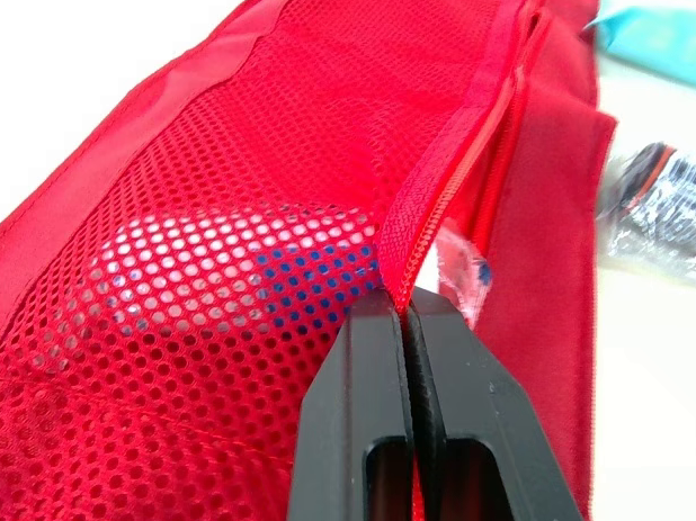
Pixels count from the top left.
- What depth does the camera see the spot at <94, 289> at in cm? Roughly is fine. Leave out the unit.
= 10
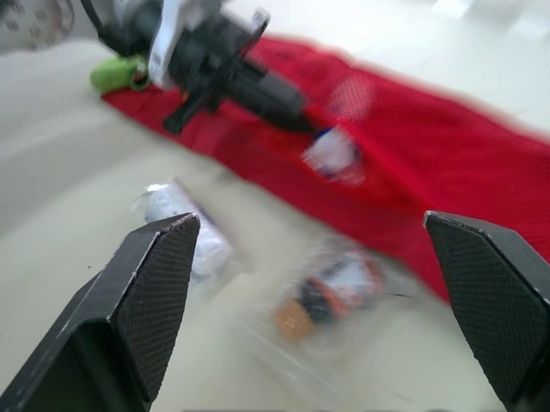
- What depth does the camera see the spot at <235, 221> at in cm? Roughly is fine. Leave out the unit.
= 24
